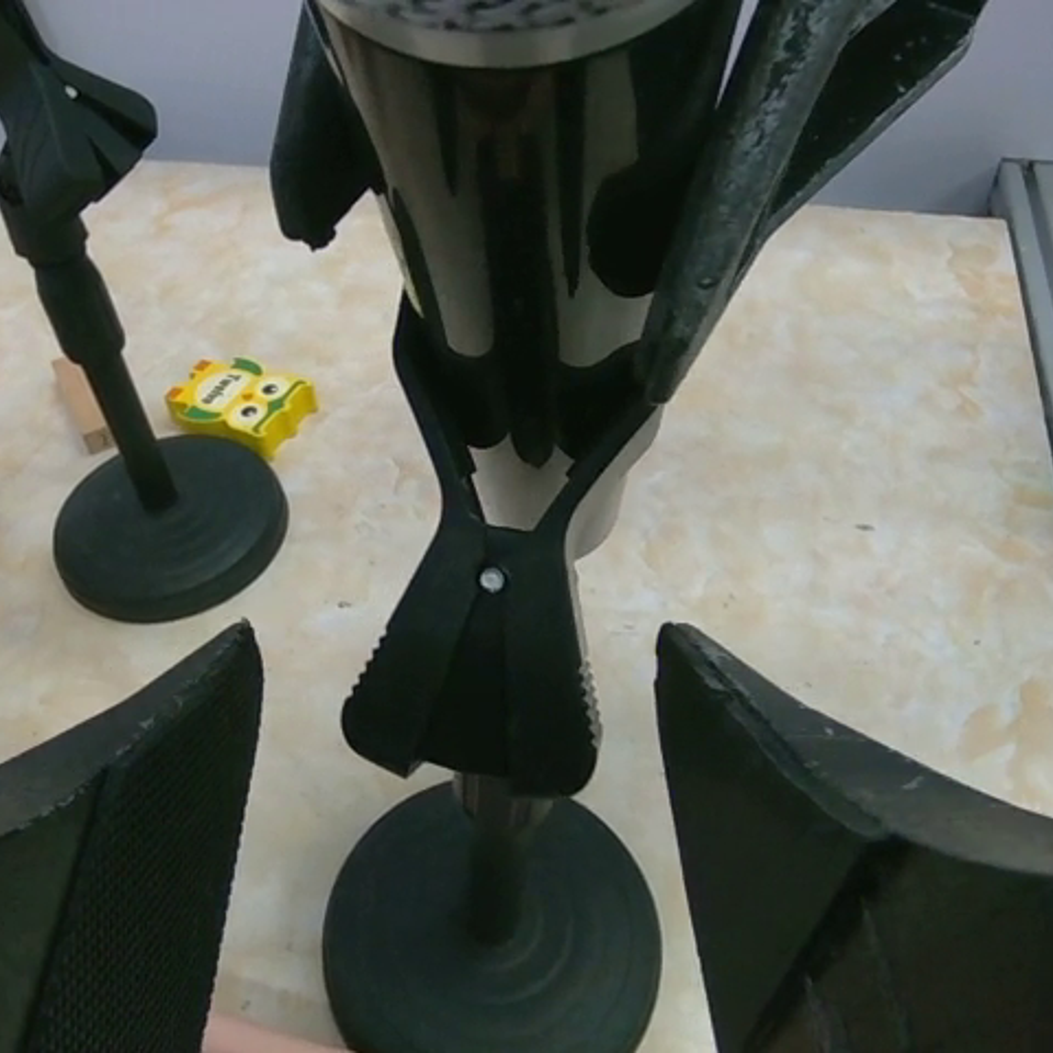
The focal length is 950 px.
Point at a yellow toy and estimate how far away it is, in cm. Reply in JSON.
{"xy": [240, 404], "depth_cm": 49.0}
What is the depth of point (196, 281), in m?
0.606
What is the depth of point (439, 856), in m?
0.320
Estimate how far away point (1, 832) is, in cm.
7.1
